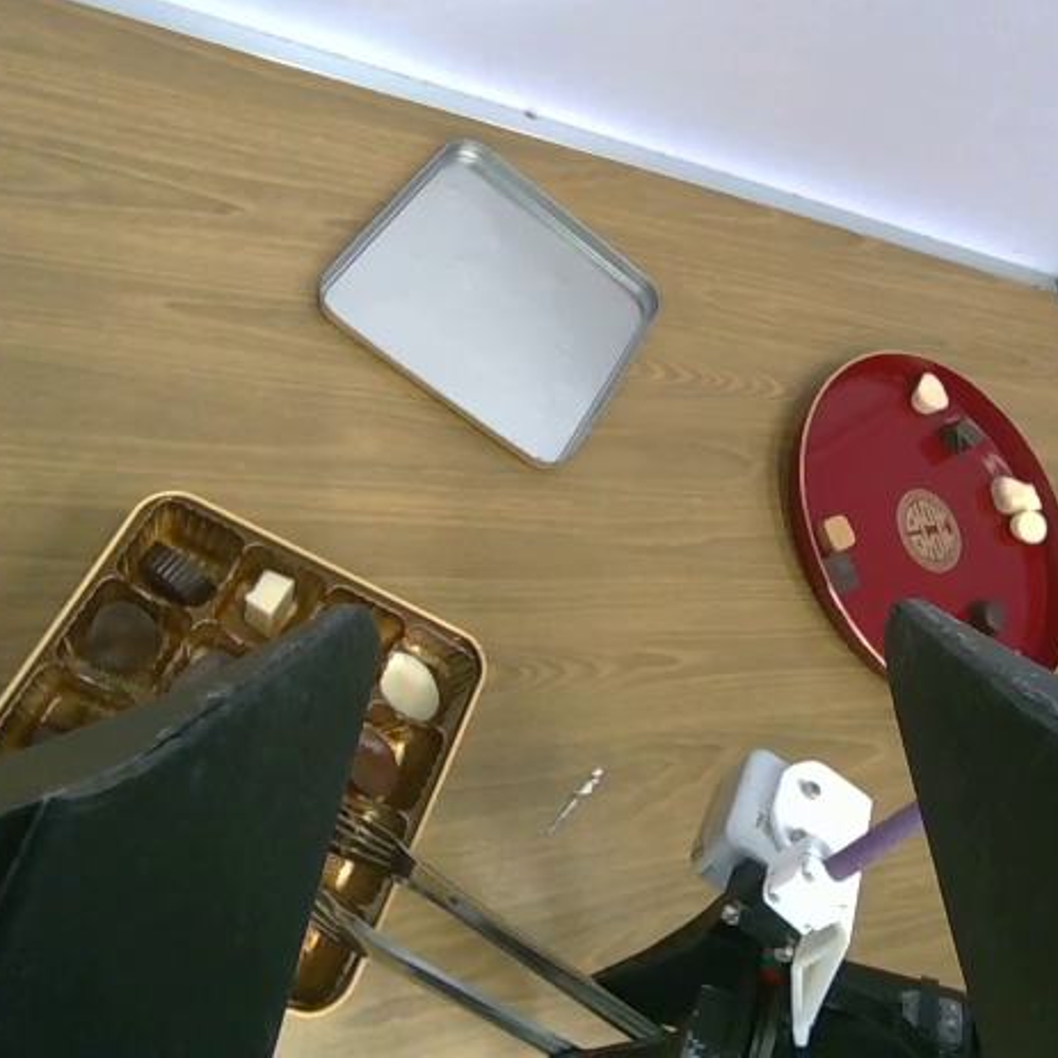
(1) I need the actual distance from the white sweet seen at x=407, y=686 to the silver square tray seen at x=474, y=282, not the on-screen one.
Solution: about 0.281 metres
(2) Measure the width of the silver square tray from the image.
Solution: about 0.190 metres
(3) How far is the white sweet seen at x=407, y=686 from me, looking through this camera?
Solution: about 0.460 metres
